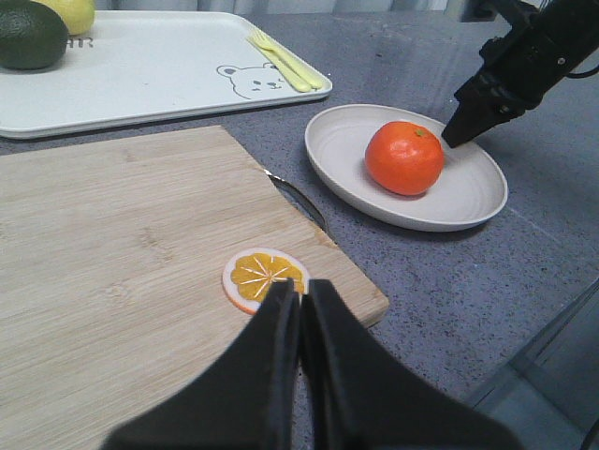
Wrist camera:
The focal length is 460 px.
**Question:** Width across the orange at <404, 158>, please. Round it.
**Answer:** 3 inches

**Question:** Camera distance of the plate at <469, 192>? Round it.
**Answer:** 18 inches

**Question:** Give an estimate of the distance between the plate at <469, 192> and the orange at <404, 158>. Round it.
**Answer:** 4 inches

